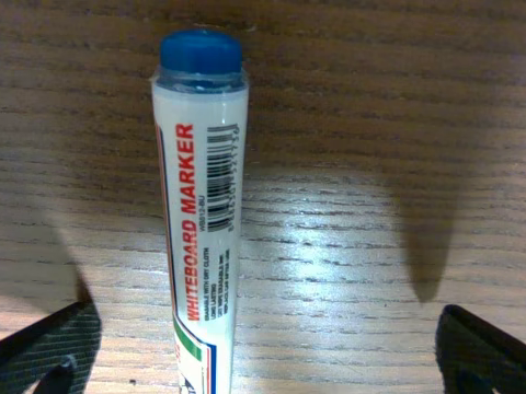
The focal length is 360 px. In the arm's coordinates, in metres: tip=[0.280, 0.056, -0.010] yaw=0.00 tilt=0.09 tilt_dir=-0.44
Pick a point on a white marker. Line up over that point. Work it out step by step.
White marker: pixel (199, 81)
Going straight down, the gripper lands at: (258, 312)
Offset right in the image ≈ -0.010 m
Offset up in the image ≈ 0.065 m
Image right, in the arm's axes = (cos(yaw), sin(yaw)) = (cos(0.00), sin(0.00)) = (1.000, 0.000)
Image up, in the arm's axes = (-sin(yaw), cos(yaw)) = (0.000, 1.000)
Move = offset right × image right + offset up × image up = -0.010 × (1.000, 0.000) + 0.065 × (0.000, 1.000) = (-0.010, 0.065) m
Target = tip + move = (0.280, 0.056) + (-0.010, 0.065) = (0.270, 0.121) m
Length of the move = √((-0.010)² + 0.065²) = 0.066 m
Already lined up (within 0.02 m)? 0.066 ≥ 0.02, so no
